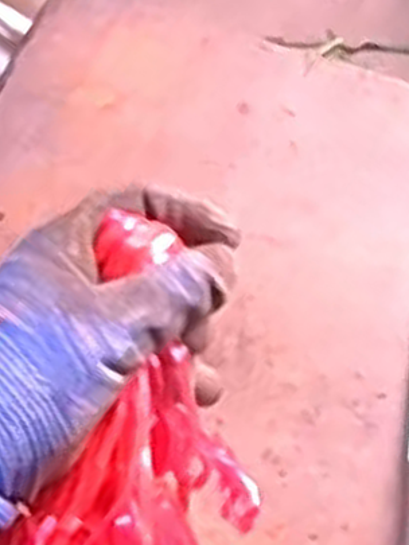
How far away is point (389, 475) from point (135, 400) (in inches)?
10.08

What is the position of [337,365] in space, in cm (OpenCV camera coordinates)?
(8.0, 5.6, 64.3)

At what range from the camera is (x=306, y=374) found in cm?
64.3

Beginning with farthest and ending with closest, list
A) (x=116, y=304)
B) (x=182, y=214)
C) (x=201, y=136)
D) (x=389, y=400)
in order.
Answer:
(x=201, y=136)
(x=389, y=400)
(x=182, y=214)
(x=116, y=304)

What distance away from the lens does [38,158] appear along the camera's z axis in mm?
718

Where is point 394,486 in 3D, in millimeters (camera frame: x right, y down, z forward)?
(108, 121, 607)

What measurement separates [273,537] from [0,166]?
0.30m

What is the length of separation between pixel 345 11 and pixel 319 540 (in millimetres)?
625

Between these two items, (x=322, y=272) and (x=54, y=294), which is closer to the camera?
(x=54, y=294)

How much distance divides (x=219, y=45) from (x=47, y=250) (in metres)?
0.38

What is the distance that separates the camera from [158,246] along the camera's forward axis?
0.40 metres

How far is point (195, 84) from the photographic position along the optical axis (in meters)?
0.74

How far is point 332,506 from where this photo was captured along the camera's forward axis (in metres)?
0.61

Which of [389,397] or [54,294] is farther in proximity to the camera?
[389,397]

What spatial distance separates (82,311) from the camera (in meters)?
0.38

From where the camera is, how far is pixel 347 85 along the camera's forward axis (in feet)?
2.36

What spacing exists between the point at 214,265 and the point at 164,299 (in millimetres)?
24

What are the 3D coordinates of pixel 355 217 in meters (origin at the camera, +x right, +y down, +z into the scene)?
(0.098, -0.035, 0.677)

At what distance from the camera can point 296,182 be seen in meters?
0.69

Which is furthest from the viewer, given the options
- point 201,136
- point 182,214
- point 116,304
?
point 201,136

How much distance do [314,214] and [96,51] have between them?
0.20 m

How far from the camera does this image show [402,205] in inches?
26.63

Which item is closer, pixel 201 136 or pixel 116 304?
pixel 116 304
